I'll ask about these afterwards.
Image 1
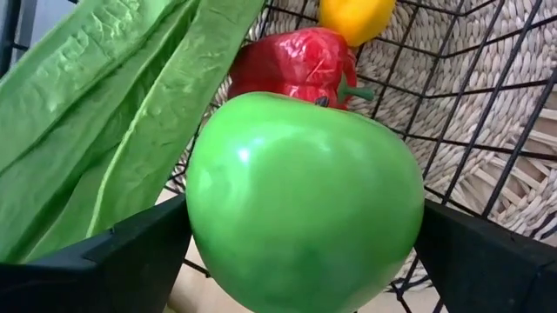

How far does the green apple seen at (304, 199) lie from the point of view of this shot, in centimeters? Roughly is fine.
7 centimetres
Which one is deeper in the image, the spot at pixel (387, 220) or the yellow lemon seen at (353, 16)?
the yellow lemon seen at (353, 16)
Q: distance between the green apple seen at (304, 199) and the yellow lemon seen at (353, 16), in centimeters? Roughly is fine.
14 centimetres
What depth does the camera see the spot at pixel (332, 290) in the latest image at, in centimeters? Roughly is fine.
8 centimetres
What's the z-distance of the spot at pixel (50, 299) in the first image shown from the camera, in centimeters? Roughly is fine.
5 centimetres
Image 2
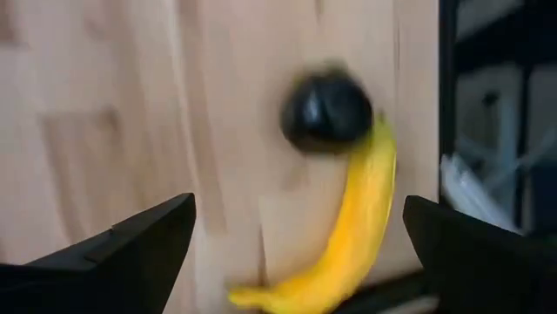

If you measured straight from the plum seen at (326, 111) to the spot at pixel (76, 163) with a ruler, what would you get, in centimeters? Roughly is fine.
17 centimetres
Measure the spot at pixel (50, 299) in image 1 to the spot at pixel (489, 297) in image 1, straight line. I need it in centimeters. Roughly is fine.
9 centimetres
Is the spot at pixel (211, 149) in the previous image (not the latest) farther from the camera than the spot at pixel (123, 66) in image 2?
nope
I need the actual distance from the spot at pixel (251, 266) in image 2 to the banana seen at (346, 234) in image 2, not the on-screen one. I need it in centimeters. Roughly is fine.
9 centimetres
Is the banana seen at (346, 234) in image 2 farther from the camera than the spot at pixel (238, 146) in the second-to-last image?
yep
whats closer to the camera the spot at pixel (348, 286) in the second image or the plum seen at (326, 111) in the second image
the plum seen at (326, 111) in the second image
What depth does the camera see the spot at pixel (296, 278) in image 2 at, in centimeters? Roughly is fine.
25 centimetres
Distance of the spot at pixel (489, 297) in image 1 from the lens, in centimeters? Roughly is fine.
7 centimetres
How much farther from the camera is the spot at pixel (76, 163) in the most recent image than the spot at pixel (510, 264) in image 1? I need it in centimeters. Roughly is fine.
12 centimetres
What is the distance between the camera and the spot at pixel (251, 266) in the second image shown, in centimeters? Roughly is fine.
24 centimetres
